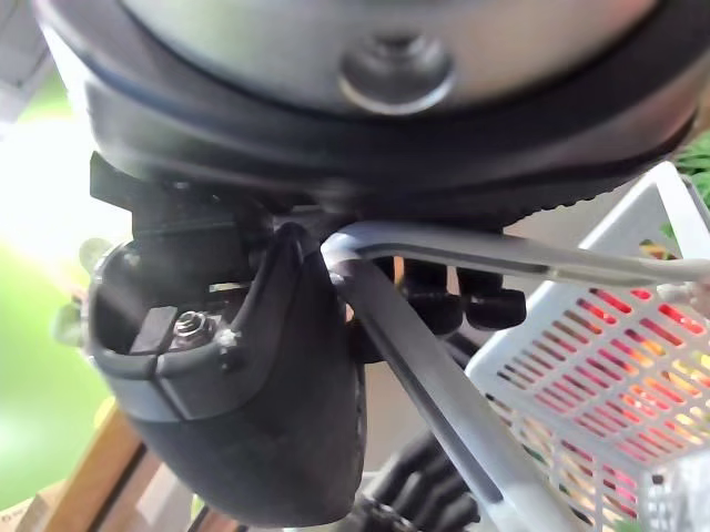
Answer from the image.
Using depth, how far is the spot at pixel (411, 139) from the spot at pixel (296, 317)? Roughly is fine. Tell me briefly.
They're about 4 centimeters apart.

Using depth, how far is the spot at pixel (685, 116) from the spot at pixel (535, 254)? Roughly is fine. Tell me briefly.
They're about 5 centimeters apart.

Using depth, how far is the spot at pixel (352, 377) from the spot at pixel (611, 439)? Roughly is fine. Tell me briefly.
They're about 31 centimeters apart.

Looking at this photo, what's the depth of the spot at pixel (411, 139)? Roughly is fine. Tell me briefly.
5 centimeters, roughly.

